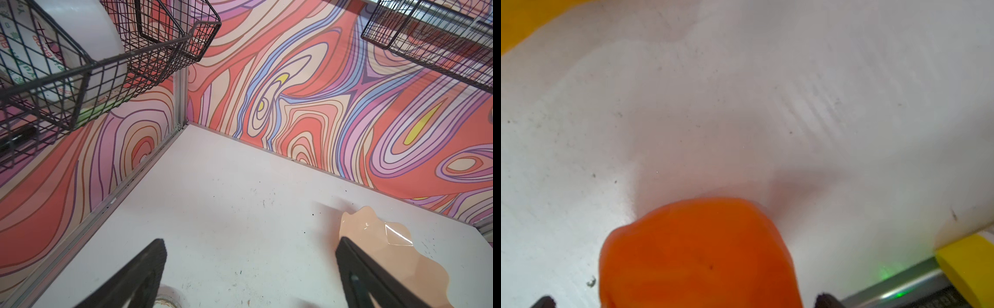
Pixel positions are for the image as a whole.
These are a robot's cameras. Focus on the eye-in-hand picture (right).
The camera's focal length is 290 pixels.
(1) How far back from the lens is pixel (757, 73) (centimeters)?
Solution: 11.6 cm.
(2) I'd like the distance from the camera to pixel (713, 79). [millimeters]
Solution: 115 mm.
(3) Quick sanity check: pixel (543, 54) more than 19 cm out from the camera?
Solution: No.
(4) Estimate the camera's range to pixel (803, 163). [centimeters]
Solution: 13.1 cm.
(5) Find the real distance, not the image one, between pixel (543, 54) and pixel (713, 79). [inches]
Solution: 2.7 in.
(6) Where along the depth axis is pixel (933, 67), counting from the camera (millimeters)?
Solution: 124 mm.
